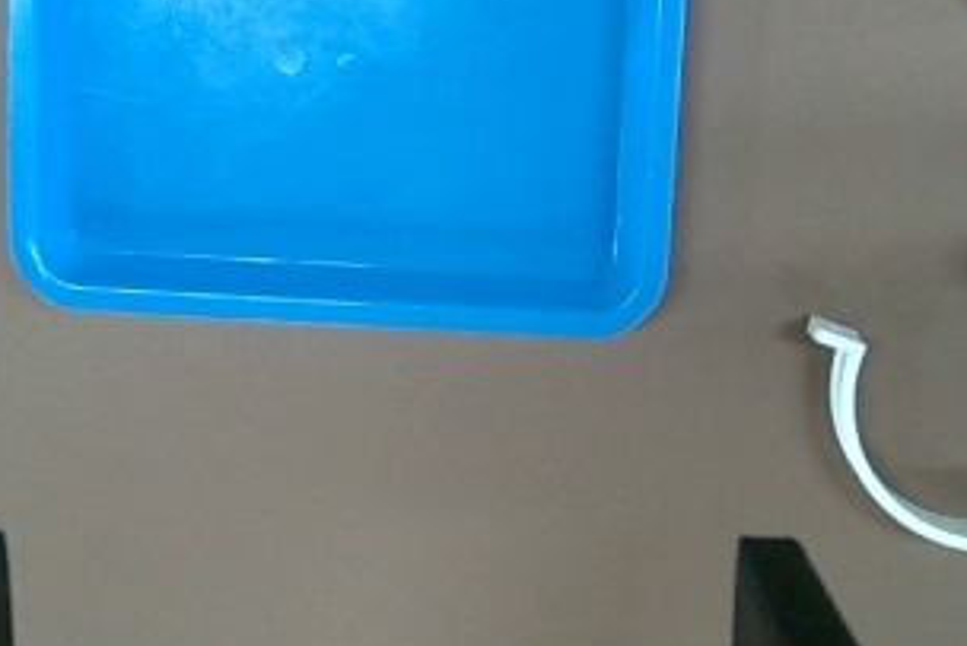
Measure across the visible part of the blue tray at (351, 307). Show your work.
Actual size ≈ 33.5 cm
Edge pixels: (9, 44), (682, 71)
Size in pixels = √((682 − 9)² + (71 − 44)²) = 674 px
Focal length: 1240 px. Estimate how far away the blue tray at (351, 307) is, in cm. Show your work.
Distance from the camera = focal length × actual size ÷ size in pixels = 1240 × 33.5 ÷ 674 = 61.6 cm
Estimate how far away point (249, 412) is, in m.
0.658
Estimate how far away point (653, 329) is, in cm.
64.2
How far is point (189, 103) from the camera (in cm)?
63.7
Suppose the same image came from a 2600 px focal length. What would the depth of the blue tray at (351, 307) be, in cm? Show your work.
Distance from the camera = focal length × actual size ÷ size in pixels = 2600 × 33.5 ÷ 674 = 129.2 cm
